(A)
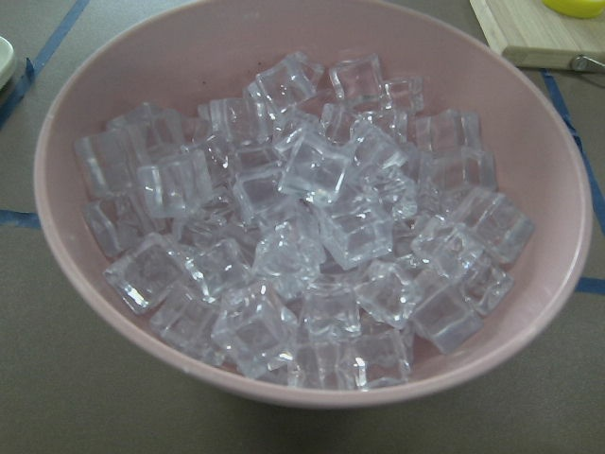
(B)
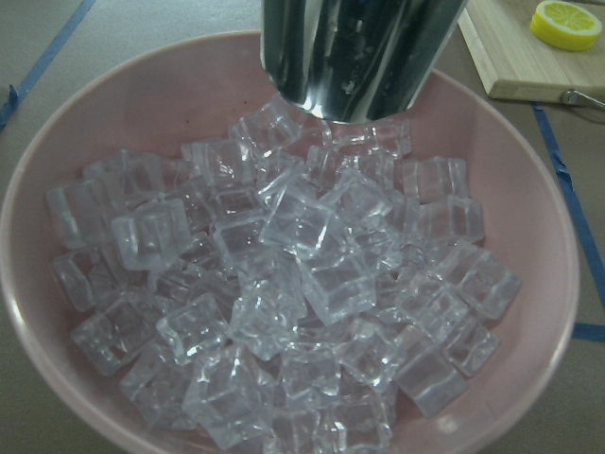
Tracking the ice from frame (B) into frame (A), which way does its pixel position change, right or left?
Right.
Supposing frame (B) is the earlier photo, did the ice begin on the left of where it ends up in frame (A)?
Yes.
